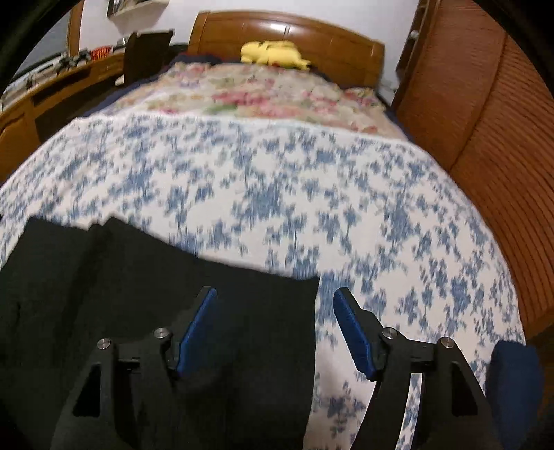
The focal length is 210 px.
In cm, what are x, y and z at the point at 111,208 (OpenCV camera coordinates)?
(-20.9, -3.6, 20.8)

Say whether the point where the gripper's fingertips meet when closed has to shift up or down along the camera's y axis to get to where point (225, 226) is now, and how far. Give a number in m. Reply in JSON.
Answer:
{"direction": "up", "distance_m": 0.047}

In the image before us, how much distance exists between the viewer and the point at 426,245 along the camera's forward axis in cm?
24.1

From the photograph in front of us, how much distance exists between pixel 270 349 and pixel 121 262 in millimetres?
158

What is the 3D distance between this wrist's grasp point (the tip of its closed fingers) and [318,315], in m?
0.065

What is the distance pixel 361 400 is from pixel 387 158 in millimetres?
426

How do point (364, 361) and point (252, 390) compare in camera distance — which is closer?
point (364, 361)

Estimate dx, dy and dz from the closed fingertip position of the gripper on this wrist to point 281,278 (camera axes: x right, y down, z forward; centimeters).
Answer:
(0.4, 0.0, 5.1)

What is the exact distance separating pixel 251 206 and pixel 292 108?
1.576ft

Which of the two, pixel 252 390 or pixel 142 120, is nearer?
pixel 252 390

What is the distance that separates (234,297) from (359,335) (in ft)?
0.356

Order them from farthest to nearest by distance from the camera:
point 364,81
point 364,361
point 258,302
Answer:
1. point 364,81
2. point 258,302
3. point 364,361

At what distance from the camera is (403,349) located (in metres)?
0.060

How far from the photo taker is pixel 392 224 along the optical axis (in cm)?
26.0

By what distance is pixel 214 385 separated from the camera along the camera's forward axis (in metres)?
0.111

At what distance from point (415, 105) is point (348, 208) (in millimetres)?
1149

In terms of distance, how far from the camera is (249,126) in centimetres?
39.3

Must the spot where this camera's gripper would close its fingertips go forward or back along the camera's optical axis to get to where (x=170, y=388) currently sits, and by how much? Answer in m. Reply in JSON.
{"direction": "back", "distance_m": 0.086}

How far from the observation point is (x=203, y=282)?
0.173 m

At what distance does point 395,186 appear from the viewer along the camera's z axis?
32.0cm

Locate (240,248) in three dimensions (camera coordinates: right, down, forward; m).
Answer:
(-0.035, 0.012, 0.207)

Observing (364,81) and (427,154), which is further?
(364,81)

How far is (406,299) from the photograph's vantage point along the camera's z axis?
0.191m

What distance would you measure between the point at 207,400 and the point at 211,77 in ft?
4.023

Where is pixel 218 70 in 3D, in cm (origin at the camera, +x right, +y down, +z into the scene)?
(-34.1, -98.1, 93.8)

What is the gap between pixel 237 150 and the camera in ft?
1.068

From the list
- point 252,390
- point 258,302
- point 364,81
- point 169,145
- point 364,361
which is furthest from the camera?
point 364,81
